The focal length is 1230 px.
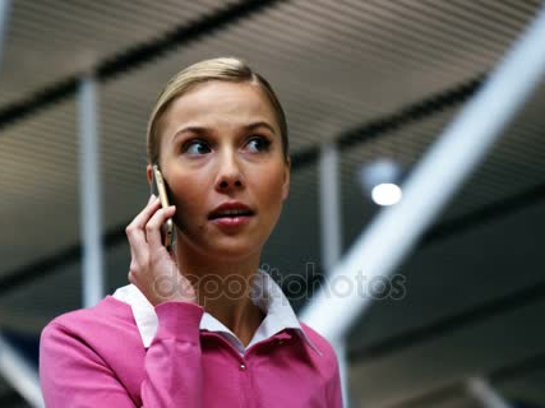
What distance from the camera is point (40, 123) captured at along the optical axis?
14.2m

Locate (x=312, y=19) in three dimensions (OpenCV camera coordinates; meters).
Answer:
(0.39, -1.82, 12.18)

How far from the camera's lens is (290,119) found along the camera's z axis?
48.0 ft

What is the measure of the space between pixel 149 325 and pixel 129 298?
0.28ft

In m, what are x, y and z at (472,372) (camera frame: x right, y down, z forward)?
(4.45, 3.76, 27.35)

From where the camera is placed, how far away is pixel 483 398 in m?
27.9

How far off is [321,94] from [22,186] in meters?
4.39

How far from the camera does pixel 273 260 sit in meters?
19.2

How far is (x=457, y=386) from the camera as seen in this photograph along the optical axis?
28.2m

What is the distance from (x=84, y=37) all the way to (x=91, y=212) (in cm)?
225

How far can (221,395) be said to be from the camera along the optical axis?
6.17 feet

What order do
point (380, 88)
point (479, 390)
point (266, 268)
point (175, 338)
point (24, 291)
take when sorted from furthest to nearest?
point (479, 390)
point (24, 291)
point (380, 88)
point (266, 268)
point (175, 338)

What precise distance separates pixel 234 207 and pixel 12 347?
1888cm

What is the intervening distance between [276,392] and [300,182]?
14.7 m

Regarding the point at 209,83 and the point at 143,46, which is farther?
the point at 143,46

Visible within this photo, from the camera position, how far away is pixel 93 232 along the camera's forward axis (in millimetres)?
13832

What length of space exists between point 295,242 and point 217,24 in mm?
6728

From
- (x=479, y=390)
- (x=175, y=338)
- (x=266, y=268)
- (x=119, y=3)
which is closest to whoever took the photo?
(x=175, y=338)

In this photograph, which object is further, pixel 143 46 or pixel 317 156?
pixel 317 156

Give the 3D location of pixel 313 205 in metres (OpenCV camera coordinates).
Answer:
(0.58, 0.03, 17.40)

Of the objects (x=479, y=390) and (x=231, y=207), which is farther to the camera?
(x=479, y=390)

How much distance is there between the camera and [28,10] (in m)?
11.7

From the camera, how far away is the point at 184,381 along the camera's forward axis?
1.77m
